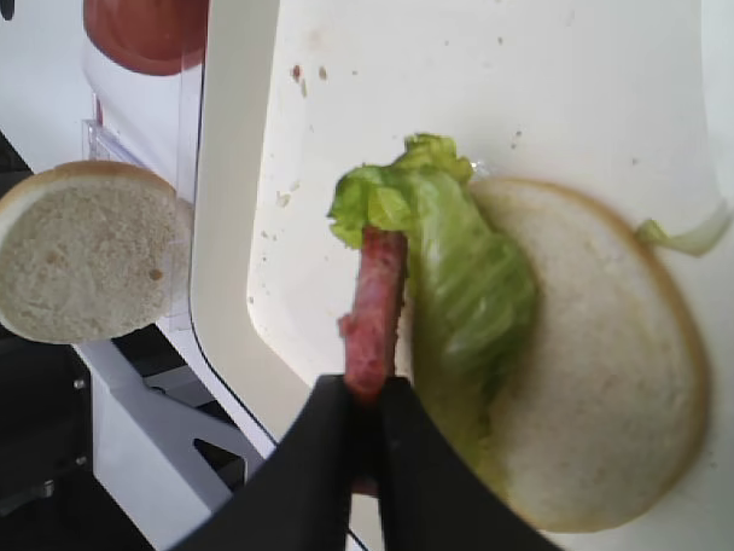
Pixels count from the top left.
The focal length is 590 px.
shallower of the spot at pixel [172, 486] and the spot at pixel [471, 515]	The spot at pixel [471, 515].
real distance the spot at pixel [488, 198] to the spot at pixel [604, 42]	43 mm.
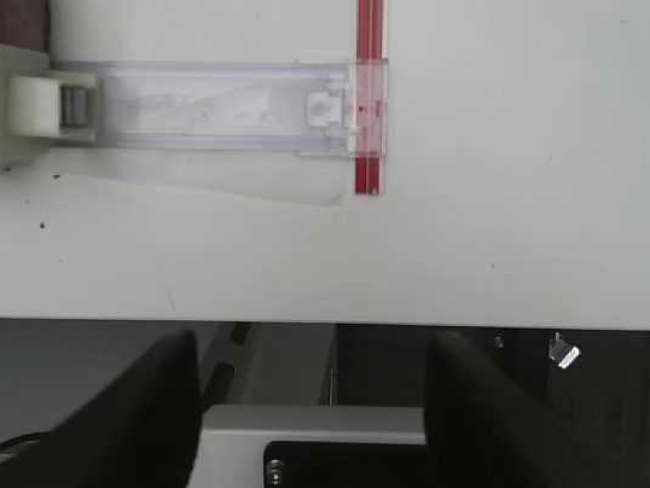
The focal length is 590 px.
shallower of the spot at pixel [457, 209] and the spot at pixel [41, 112]	The spot at pixel [41, 112].
real distance the spot at pixel [593, 228] to the spot at pixel [326, 23]	138 mm.
